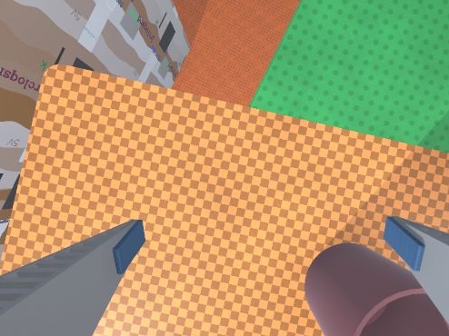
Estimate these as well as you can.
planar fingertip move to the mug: Right by 7 centimeters, down by 7 centimeters.
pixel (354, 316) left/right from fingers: Right by 6 centimeters.
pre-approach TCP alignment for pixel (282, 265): Right by 3 centimeters, down by 10 centimeters.
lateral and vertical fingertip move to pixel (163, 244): Left by 9 centimeters, down by 8 centimeters.
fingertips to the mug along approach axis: 4 centimeters.
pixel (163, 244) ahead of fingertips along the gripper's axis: 12 centimeters.
